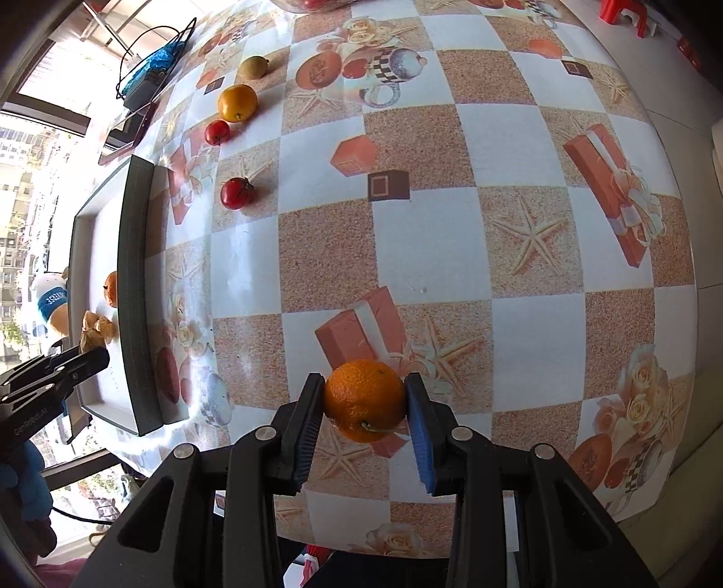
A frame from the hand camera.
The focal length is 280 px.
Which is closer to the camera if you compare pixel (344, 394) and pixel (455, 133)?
pixel (344, 394)
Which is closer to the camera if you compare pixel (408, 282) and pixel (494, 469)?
pixel (494, 469)
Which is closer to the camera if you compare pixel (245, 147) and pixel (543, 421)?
pixel (543, 421)
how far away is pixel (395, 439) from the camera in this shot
approximately 7.2 inches
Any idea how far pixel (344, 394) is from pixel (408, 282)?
approximately 4.0 inches
